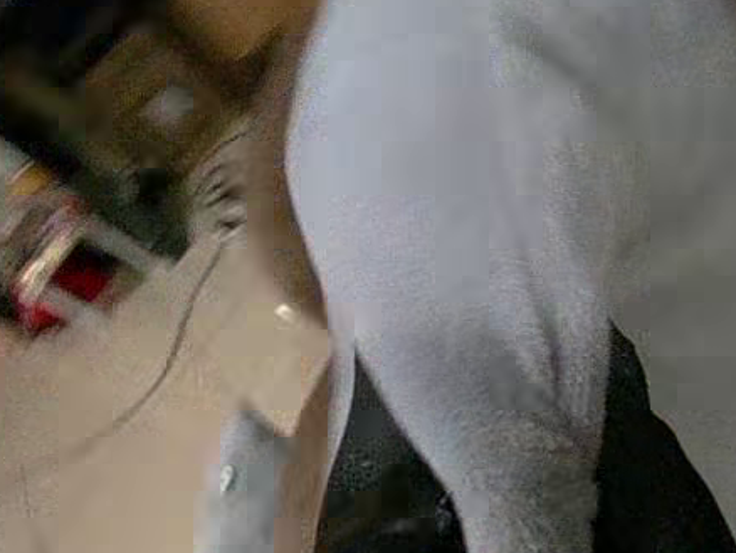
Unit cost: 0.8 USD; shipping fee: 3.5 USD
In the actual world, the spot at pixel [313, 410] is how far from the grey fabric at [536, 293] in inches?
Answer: About 28.0 inches.
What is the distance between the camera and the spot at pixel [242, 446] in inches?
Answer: About 31.7 inches.
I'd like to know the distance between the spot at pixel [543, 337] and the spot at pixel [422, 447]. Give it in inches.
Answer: About 0.6 inches.
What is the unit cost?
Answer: 0.8 USD
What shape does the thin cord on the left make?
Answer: A gentle curve
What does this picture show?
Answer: A blurry, close-up view of pale grey fabric, with a beige surface, a thin dark cord and some unclear cluttered items on the left.
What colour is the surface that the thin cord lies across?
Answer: It is beige.
